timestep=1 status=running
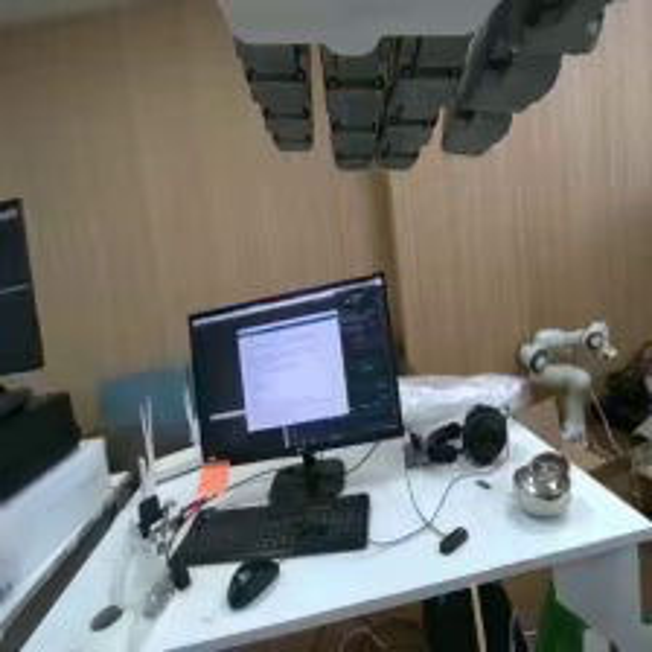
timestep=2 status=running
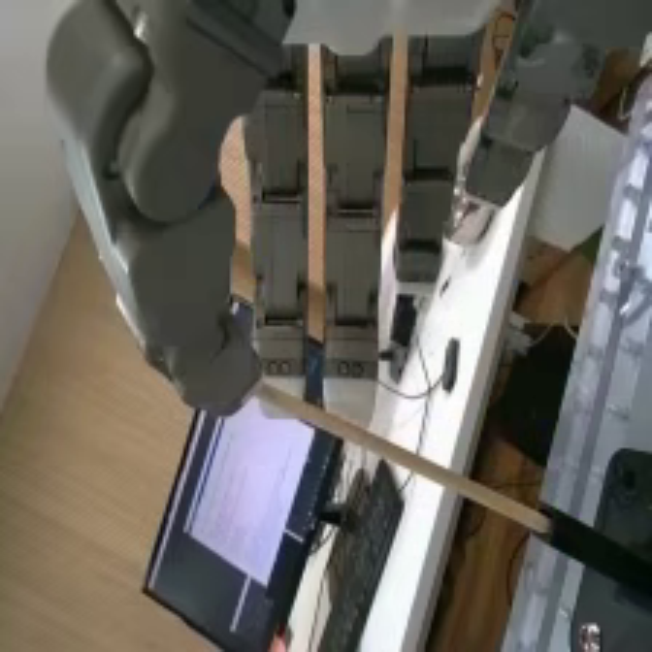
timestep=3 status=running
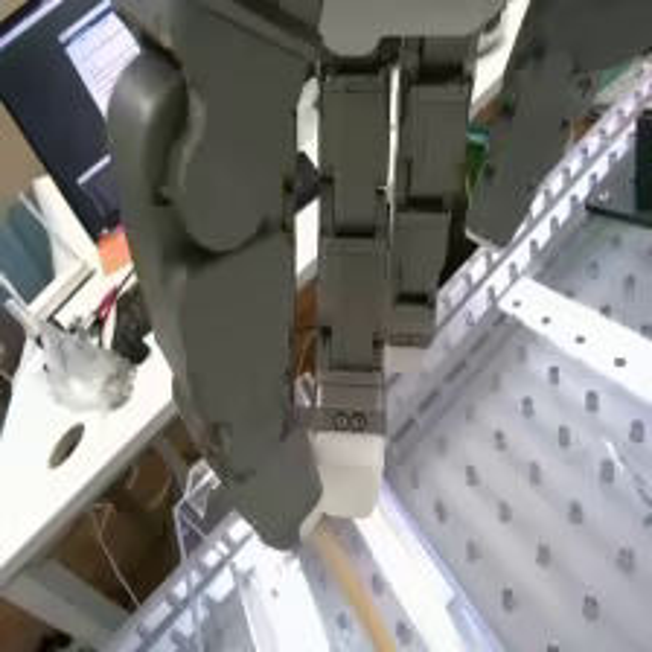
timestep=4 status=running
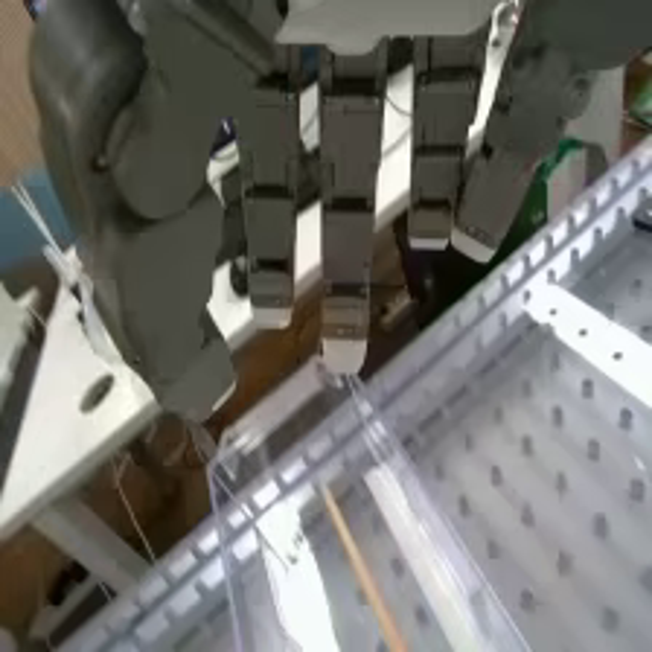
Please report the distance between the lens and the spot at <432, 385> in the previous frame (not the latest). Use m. 0.32 metres
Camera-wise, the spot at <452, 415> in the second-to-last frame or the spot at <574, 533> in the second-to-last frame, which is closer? The spot at <574, 533> in the second-to-last frame
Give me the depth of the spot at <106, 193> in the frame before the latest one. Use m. 0.78 metres
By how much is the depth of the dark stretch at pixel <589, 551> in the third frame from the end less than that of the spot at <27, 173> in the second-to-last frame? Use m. 1.91 metres
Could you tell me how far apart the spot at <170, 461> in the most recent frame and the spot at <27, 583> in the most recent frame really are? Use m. 0.54 metres
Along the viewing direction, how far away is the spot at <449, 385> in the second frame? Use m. 0.58 metres
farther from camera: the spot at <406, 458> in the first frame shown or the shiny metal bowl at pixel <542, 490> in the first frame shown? The spot at <406, 458> in the first frame shown
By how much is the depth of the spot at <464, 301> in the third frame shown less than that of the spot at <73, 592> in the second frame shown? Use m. 2.00 metres
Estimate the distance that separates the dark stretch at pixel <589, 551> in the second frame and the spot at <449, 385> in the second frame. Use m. 0.45 metres
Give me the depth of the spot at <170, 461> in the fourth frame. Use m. 1.48 metres
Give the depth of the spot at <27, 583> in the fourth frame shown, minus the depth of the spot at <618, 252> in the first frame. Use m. -1.38 metres
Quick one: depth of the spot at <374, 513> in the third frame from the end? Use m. 0.70 metres
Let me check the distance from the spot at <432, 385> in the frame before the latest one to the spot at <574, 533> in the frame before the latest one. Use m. 0.12 metres
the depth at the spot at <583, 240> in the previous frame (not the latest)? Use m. 0.32 metres
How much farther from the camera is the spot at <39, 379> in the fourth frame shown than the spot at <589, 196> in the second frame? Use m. 0.14 metres
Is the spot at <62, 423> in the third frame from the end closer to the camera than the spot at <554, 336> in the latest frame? No
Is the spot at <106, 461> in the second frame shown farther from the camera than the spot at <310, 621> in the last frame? Yes
